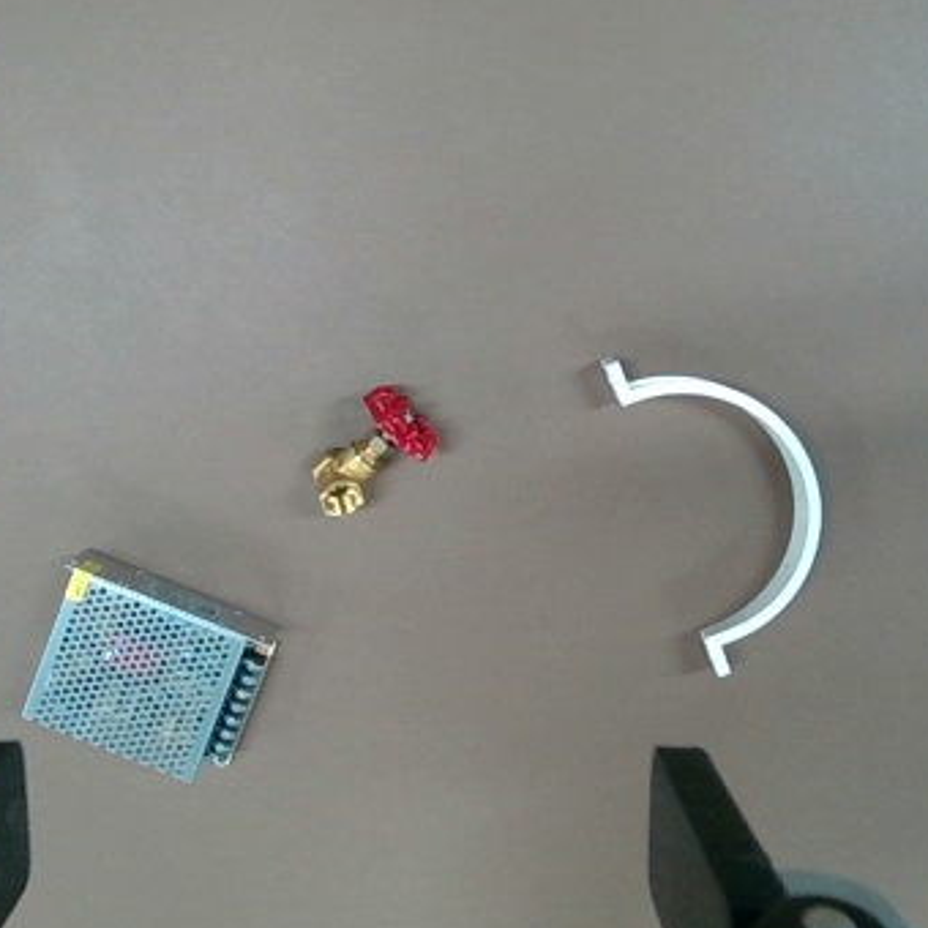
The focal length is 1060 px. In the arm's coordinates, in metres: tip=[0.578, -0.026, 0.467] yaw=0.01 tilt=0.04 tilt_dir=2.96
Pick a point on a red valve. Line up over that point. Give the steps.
Red valve: pixel (402, 421)
Going straight down, the gripper lands at: (421, 451)
Offset right in the image ≈ -0.010 m
Offset up in the image ≈ 0.018 m
Image right, in the arm's axes = (cos(yaw), sin(yaw)) = (cos(0.01), sin(0.01)) = (1.000, 0.010)
Image up, in the arm's axes = (-sin(yaw), cos(yaw)) = (-0.010, 1.000)
Move = offset right × image right + offset up × image up = -0.010 × (1.000, 0.010) + 0.018 × (-0.010, 1.000) = (-0.010, 0.018) m
Goal = tip + move = (0.578, -0.026) + (-0.010, 0.018) = (0.568, -0.008) m
Distance to move = √((-0.010)² + 0.018²) = 0.021 m
Lined up to begin with (within 0.02 m)? 0.021 ≥ 0.02, so no
